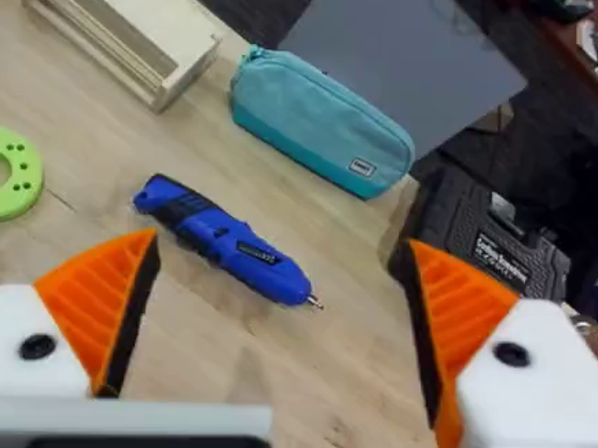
Tell me the distance from the viewpoint to the spot at pixel [124, 129]. Round it. Tell me briefly. Close to 21in.
In this picture, how far from the camera is the spot at pixel [425, 17]? Round it. Tell me briefly. Approximately 57in.
closest to cam between the spot at pixel [479, 102] and the spot at pixel [239, 131]? Tell me briefly. It looks like the spot at pixel [239, 131] is nearer.
So how far away from us is the spot at pixel [211, 249] in this picture? Round it. Tell me briefly. 20in, roughly.
Which is farther out, the spot at pixel [509, 184] or the spot at pixel [244, 209]? Tell me briefly. It would be the spot at pixel [509, 184].
